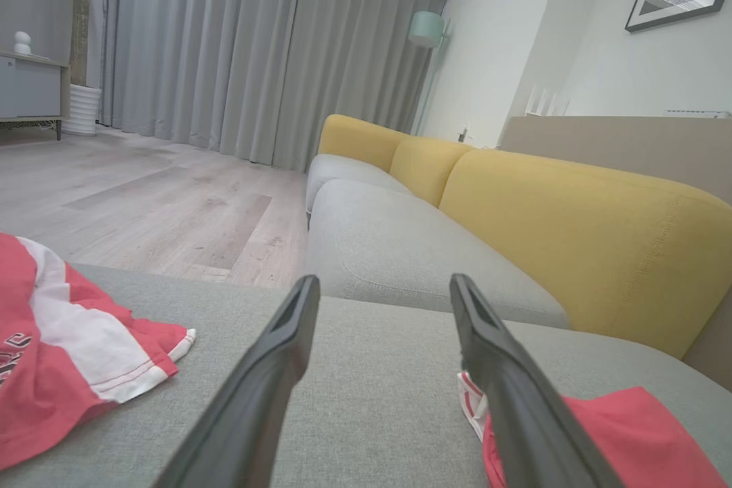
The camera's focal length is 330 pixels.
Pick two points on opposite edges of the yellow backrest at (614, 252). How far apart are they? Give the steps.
Actual size ≈ 109.7 cm
Opposite edges: (440, 204), (729, 284)
Size in the image = √((729 − 440)² + (284 − 204)²) = 300 px
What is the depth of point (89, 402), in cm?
17.7
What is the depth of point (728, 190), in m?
0.779
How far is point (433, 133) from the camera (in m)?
2.884
